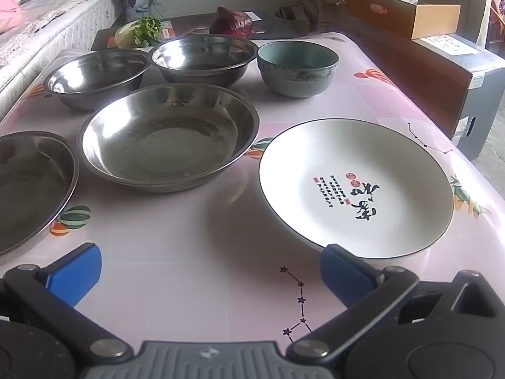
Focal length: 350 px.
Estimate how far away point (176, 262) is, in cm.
27.2
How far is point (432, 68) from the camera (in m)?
0.85
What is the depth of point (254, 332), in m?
0.22
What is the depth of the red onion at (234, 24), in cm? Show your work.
Real size ≈ 8.9 cm
Opposite edges: (214, 19), (252, 30)
Size in pixels = sqrt((252 - 214)^2 + (30 - 19)^2) = 40 px
Depth = focal length * real size / size in pixels = 350 * 8.9 / 40 = 77.9 cm
